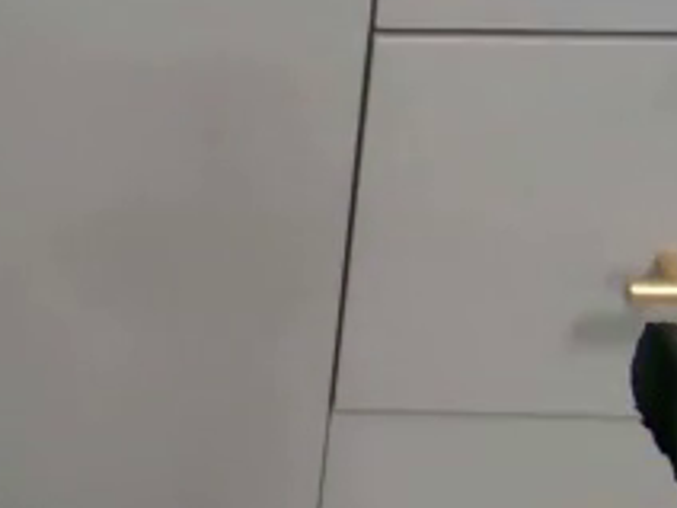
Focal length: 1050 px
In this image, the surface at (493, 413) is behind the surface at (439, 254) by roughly 8 cm.
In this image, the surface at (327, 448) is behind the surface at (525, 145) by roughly 14 cm.
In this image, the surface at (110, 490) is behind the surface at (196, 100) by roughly 18 cm.
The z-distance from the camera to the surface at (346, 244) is 52 cm.
